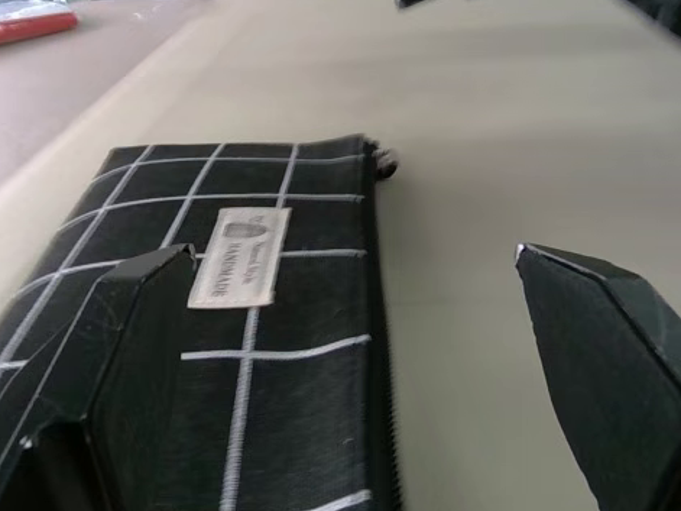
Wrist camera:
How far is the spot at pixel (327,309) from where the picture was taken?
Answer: 18 cm
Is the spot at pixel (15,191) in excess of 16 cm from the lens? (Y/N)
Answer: Y
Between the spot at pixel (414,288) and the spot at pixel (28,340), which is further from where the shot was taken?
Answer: The spot at pixel (414,288)
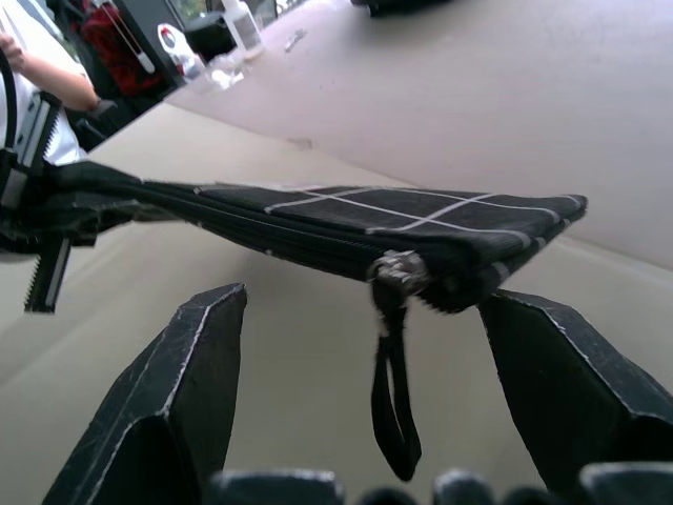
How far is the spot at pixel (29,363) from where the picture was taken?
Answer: 30 cm
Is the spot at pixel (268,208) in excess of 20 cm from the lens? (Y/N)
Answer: N
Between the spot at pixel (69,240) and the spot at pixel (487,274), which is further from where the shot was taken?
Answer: The spot at pixel (69,240)
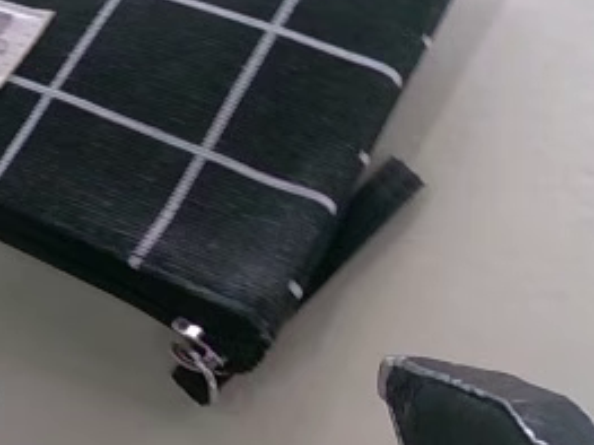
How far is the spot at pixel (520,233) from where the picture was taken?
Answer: 19 cm
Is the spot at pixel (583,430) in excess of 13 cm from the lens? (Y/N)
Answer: N
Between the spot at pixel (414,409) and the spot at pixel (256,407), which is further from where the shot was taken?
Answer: The spot at pixel (256,407)
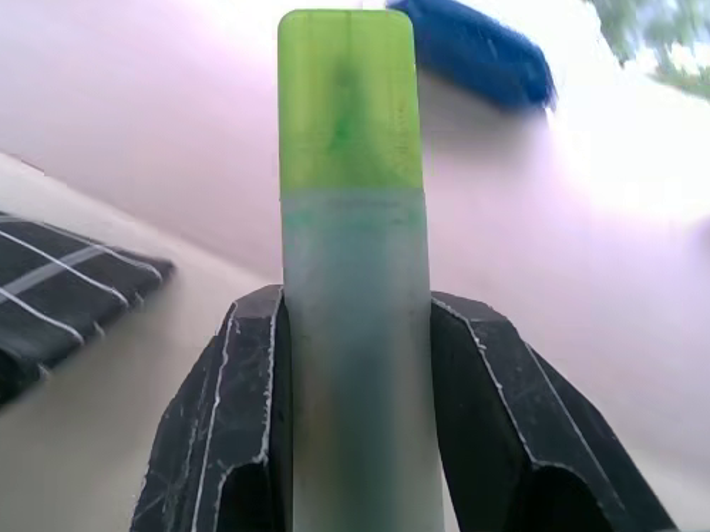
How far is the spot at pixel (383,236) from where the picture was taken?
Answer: 9 cm
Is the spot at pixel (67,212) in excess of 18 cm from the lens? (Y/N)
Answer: Y
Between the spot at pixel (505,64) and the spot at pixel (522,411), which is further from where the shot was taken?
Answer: The spot at pixel (505,64)
